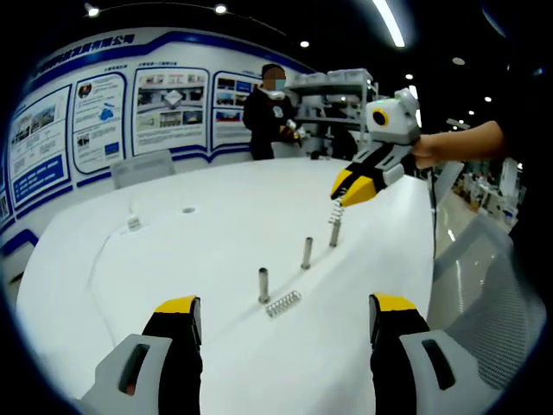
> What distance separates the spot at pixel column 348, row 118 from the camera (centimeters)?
Roughly 201.8cm from the viewpoint.
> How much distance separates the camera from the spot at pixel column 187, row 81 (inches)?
The camera is 60.1in from the spot at pixel column 187, row 81.
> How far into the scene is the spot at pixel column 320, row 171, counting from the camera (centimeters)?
Somewhere near 107.7cm.
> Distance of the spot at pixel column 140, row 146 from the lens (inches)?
It's about 57.1in away.
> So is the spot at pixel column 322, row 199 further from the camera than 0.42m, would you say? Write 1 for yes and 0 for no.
1
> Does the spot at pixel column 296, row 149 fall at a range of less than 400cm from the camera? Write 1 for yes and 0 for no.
1
